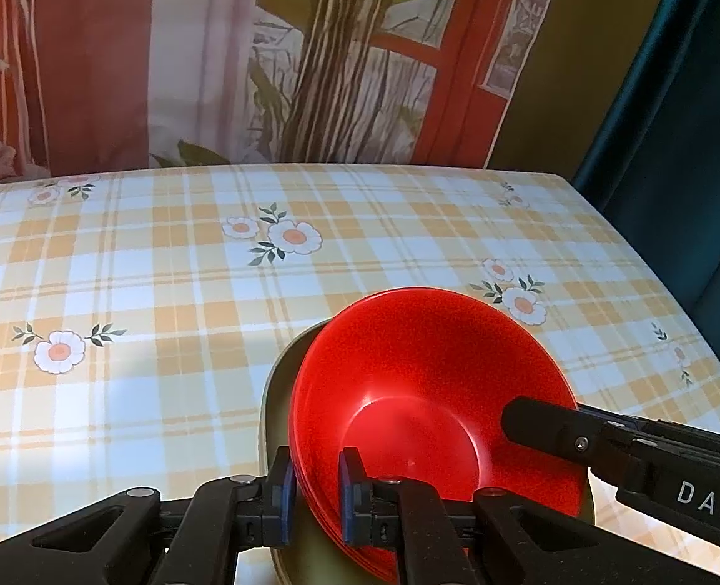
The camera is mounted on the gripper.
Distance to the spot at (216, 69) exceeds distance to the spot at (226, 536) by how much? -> 0.318 metres
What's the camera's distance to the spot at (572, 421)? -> 0.151 metres
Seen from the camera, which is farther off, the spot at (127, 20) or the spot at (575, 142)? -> the spot at (575, 142)
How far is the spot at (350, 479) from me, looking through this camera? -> 0.113 metres
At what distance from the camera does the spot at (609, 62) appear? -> 0.550 metres
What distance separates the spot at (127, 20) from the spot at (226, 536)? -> 0.424 metres
